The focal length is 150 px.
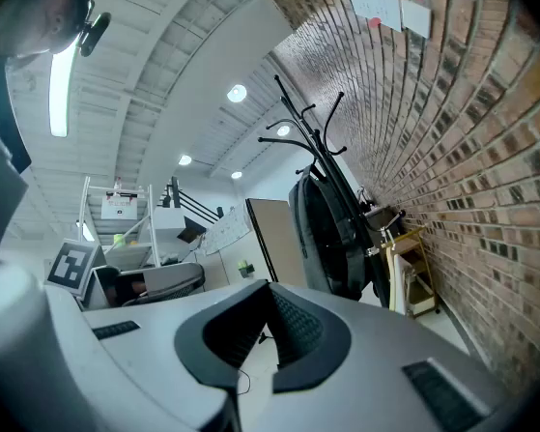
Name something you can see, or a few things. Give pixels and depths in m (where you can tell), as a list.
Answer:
- backpack (329, 235): 0.424 m
- wooden stand (413, 262)

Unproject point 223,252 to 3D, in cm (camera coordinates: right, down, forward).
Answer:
(-64.9, 51.7, 197.6)

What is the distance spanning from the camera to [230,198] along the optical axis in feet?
18.50

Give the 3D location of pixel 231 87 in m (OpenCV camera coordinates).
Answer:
(-0.330, -1.074, 0.956)

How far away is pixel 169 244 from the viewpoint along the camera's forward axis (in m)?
3.73

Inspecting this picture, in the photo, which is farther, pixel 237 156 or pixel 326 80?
pixel 237 156

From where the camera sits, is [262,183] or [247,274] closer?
[247,274]

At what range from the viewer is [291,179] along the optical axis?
4.93m

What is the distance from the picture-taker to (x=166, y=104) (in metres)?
1.05

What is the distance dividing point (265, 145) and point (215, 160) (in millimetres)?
1932

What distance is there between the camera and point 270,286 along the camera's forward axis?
10.0cm

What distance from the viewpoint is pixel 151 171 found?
1.69 metres

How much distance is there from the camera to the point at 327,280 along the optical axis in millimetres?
370

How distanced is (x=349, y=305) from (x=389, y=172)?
1.52 metres

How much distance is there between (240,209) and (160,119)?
1.37m

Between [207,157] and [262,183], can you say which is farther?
[262,183]

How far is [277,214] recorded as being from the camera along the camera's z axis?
6.212ft

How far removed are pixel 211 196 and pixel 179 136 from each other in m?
3.94
